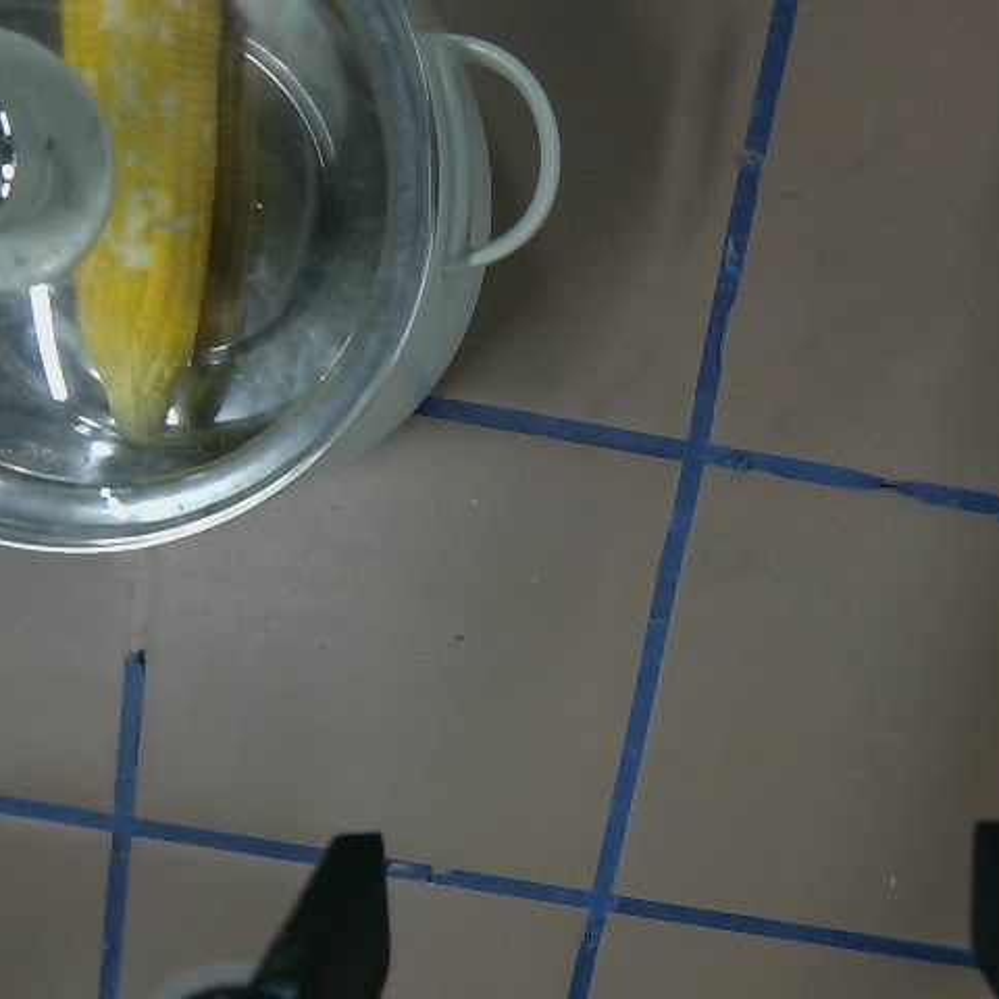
Query: What is the depth gap between the gripper fingertips and the lid @ (184, 202), along the approach direction only?
Result: 20.0 cm
Query: Tell me how far the end effector's fingertips are from the corn @ (146, 53).
Result: 31.2 cm
Query: quick one: wrist camera frame, up or down for the fingers to point at the lid @ (184, 202)
Result: up
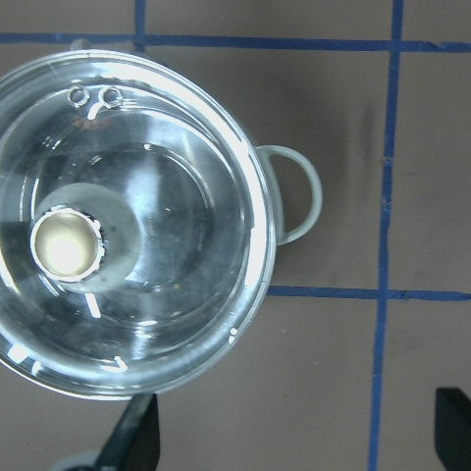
Query: What is the depth gap between the gripper fingertips and the lid @ (111, 235), along the approach direction only?
Result: 12.0 cm
Query: quick one: wrist camera frame, up or down for the fingers to point at the lid @ (111, 235)
Result: up
